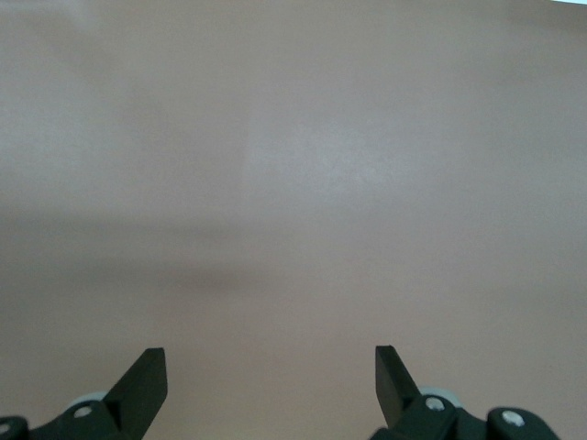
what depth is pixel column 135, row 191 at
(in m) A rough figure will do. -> 0.60 m
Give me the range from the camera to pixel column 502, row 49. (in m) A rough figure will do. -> 0.62 m
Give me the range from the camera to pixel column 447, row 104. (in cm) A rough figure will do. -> 62 cm
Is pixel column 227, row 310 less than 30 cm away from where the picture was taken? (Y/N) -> N
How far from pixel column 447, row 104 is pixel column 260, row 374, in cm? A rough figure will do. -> 58 cm
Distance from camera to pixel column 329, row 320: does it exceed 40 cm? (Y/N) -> Y
